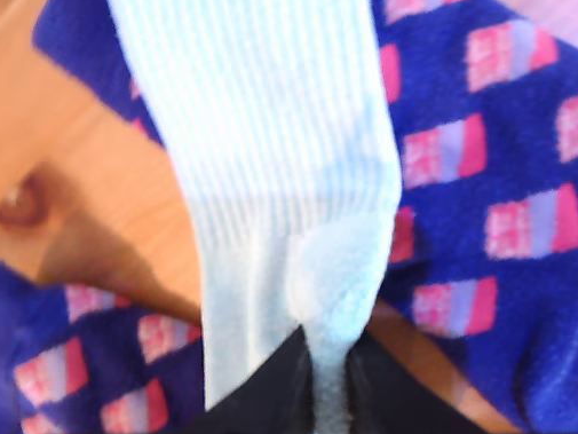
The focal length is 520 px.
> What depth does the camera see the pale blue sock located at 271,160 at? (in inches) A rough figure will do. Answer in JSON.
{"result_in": 6}
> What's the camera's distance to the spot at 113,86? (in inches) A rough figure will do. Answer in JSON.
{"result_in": 6}
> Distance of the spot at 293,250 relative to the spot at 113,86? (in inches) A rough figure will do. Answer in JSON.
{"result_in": 3}
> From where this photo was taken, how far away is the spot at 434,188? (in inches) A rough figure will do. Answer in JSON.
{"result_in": 5}
